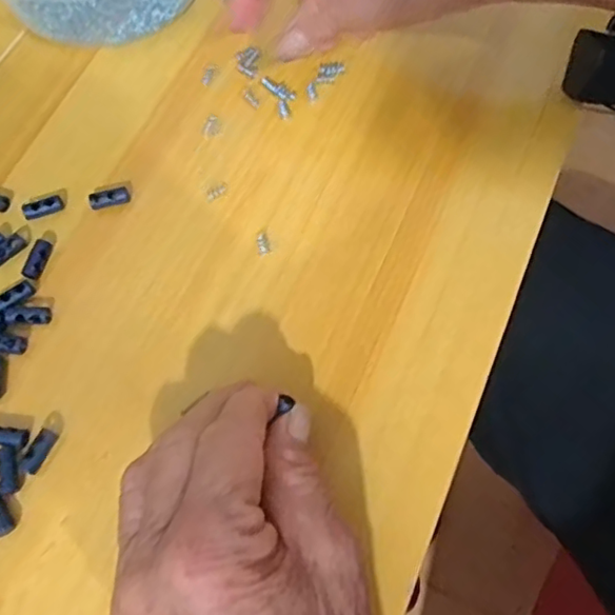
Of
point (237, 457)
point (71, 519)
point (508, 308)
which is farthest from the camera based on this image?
point (508, 308)

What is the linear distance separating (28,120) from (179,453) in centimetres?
21.0

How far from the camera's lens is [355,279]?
282 mm

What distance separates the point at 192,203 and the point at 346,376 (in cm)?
11.1

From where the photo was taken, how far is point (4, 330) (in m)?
0.27

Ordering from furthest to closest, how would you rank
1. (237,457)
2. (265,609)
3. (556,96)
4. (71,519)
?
1. (556,96)
2. (71,519)
3. (237,457)
4. (265,609)

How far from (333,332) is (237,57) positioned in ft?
0.53

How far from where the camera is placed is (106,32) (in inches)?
12.84

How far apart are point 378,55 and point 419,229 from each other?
10.3 centimetres

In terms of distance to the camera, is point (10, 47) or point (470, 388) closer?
point (470, 388)

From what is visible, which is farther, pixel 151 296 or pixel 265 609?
pixel 151 296

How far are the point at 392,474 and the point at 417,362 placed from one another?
0.158 feet

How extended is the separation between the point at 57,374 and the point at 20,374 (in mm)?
16

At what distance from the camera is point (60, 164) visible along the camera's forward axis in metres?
0.30

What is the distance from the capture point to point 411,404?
261mm

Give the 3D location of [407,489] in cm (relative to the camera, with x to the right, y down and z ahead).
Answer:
(4.0, 7.2, 24.9)

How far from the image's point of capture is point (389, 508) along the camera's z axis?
0.25 m

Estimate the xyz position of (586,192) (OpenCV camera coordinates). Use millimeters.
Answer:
(383, -159, 851)

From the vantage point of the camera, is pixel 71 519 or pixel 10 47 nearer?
pixel 71 519

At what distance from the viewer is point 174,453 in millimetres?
205

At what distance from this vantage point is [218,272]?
11.15 inches

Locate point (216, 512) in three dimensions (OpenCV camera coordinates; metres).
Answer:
(-0.026, 0.059, 0.179)

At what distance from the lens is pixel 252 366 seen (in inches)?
10.54
